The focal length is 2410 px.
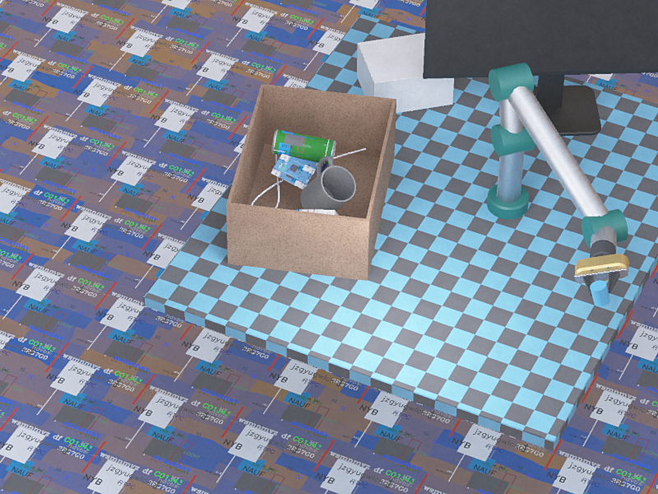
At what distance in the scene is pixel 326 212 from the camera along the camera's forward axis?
5051 millimetres

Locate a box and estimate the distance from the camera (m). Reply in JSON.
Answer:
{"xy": [400, 73], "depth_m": 5.433}

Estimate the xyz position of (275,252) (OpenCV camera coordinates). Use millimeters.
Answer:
(-112, 11, 5073)

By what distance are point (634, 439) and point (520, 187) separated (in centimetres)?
85.4

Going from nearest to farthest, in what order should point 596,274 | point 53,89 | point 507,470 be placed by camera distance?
1. point 596,274
2. point 507,470
3. point 53,89

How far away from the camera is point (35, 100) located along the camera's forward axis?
663.0 centimetres

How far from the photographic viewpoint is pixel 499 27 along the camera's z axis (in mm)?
5311

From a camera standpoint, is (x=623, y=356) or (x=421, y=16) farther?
(x=421, y=16)

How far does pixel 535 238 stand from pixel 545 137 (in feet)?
0.903

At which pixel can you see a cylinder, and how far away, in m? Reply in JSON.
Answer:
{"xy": [600, 293], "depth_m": 4.812}

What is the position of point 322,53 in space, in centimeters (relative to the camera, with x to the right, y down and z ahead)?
(-1.7, -54.6, 679.4)

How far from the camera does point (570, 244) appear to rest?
517.5 cm

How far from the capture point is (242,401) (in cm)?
581.5

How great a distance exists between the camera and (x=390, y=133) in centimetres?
520.6

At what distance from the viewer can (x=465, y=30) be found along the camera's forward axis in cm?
531.2

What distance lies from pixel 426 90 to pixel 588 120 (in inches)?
14.71

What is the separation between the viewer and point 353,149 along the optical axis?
5.367 m

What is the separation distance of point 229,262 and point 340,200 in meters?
0.277

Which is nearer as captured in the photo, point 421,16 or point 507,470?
point 507,470
